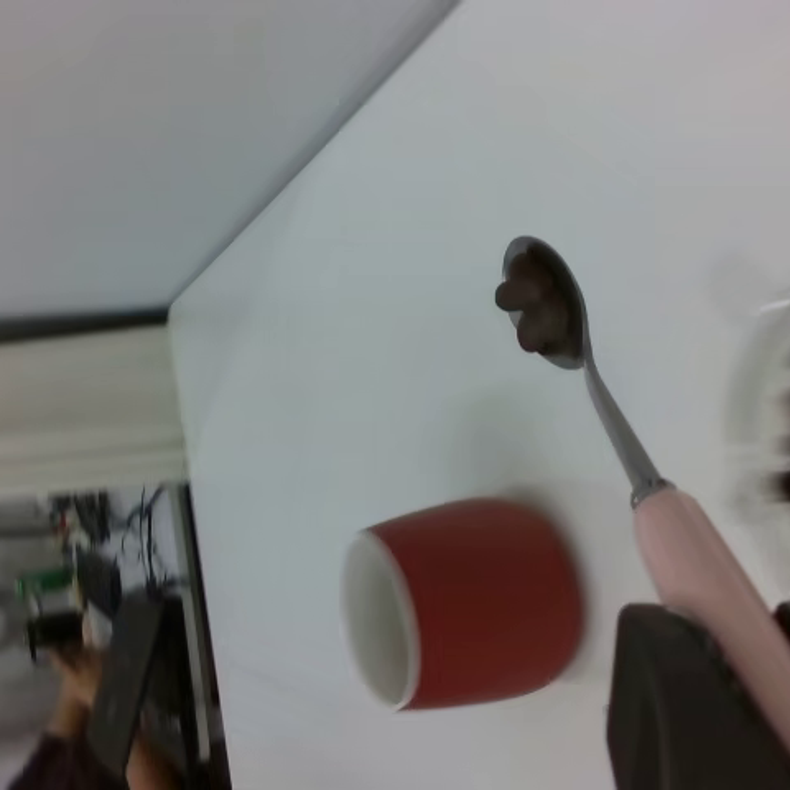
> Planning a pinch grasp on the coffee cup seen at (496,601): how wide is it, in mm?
106
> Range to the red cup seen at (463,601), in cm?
41.3
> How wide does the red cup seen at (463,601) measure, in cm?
10.8
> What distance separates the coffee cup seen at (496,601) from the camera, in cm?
41.9
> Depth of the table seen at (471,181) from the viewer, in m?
0.481
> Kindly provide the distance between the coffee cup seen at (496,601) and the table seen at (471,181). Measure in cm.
19.9
